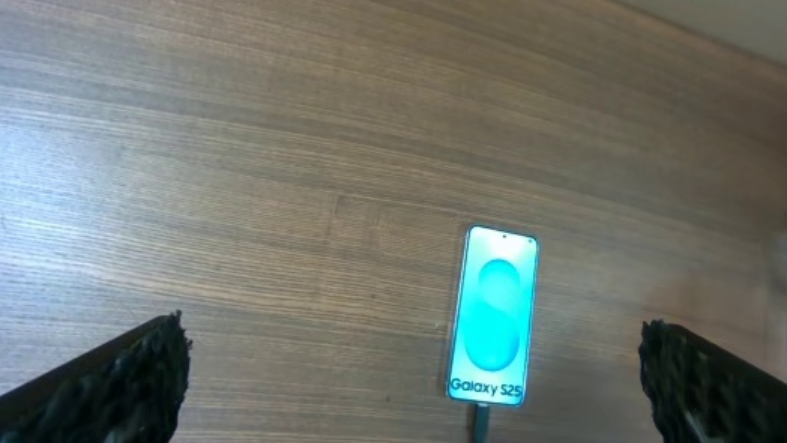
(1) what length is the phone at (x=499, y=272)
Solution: 14.5cm
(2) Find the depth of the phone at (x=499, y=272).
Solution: 43.1cm
